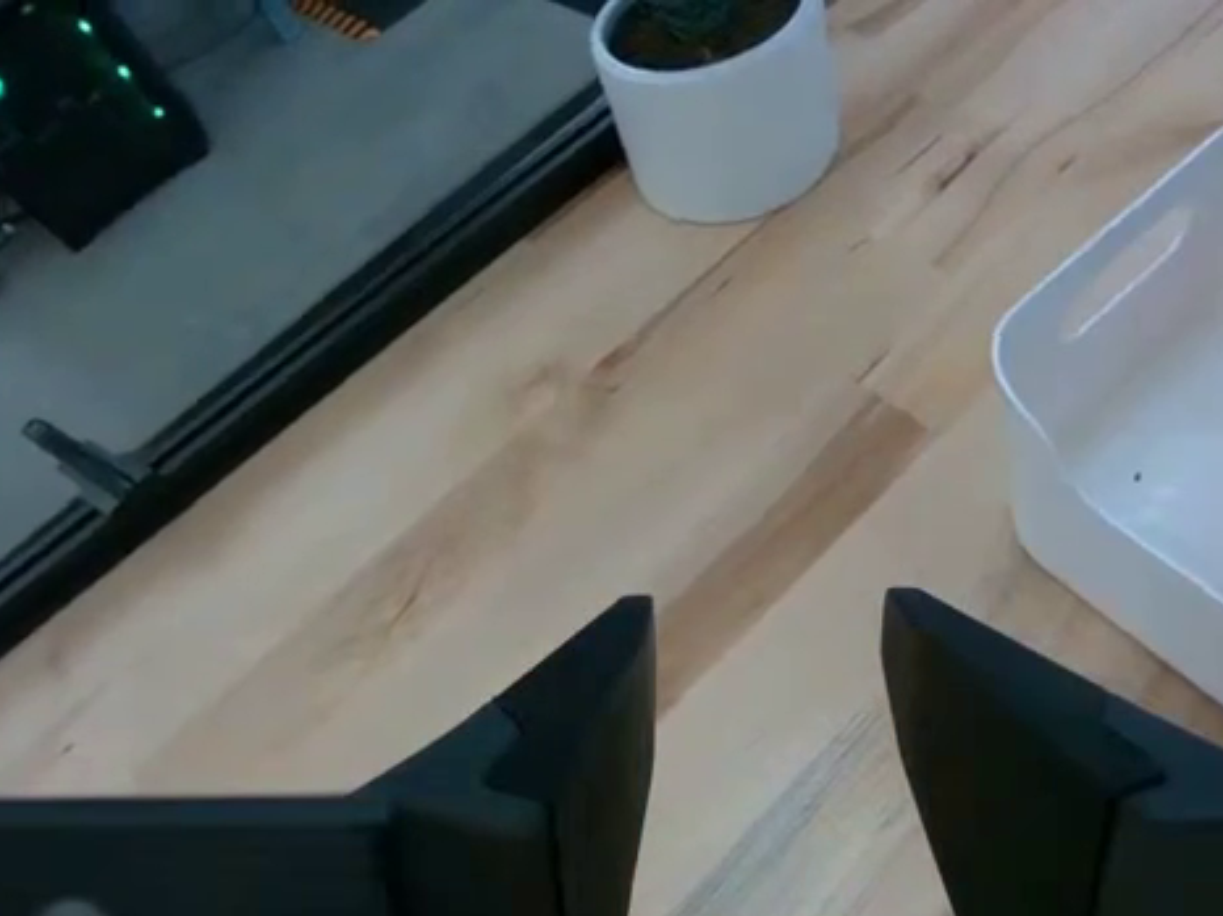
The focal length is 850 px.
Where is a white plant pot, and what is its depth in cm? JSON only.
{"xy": [728, 122], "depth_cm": 34.3}
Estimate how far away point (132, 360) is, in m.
2.01
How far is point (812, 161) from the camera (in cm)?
37.7
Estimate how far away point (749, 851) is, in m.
0.24
